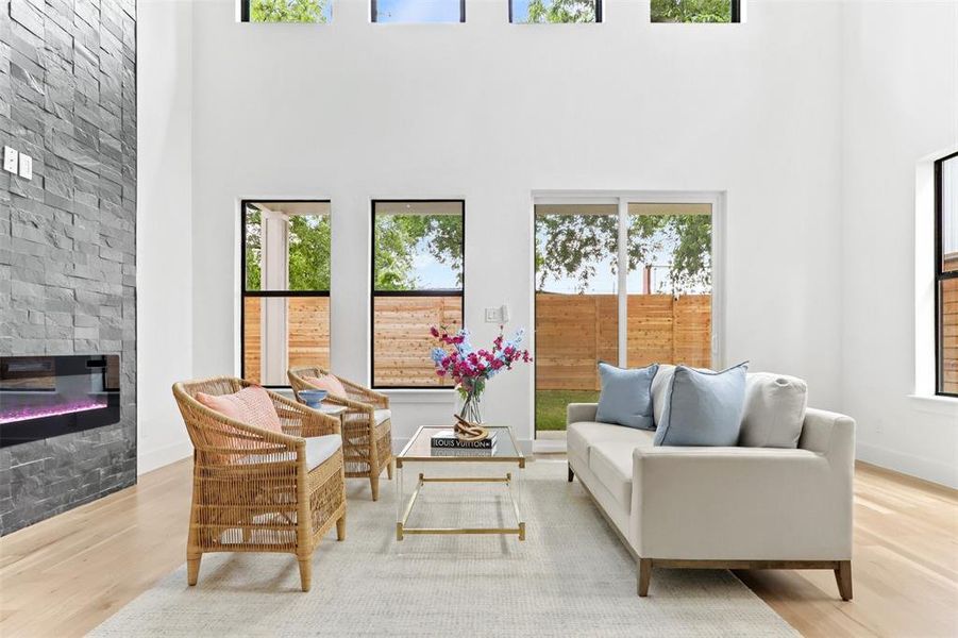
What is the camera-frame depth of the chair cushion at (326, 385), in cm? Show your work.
Edges: (304, 377), (347, 396)
True span across the line of sight: about 33.0 cm
Apparent span = sqrt((347 - 304)^2 + (396 - 377)^2) = 47 px
Focal length: about 620 px
Distance = focal length * true span / apparent span = 620 * 33.0 / 47 = 435.3 cm
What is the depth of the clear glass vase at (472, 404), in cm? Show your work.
Edges: (474, 383), (471, 424)
True span across the line of sight: about 23.3 cm
Apparent span = sqrt((474 - 471)^2 + (424 - 383)^2) = 41 px
Distance = focal length * true span / apparent span = 620 * 23.3 / 41 = 352.3 cm
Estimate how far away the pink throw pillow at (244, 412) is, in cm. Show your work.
Edges: (195, 397), (281, 421)
True span across the line of sight: about 40.4 cm
Apparent span = sqrt((281 - 195)^2 + (421 - 397)^2) = 89 px
Distance = focal length * true span / apparent span = 620 * 40.4 / 89 = 281.4 cm
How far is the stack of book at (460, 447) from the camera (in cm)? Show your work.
Edges: (429, 442), (497, 443)
True span across the line of sight: about 33.7 cm
Apparent span = sqrt((497 - 429)^2 + (443 - 442)^2) = 68 px
Distance = focal length * true span / apparent span = 620 * 33.7 / 68 = 307.3 cm
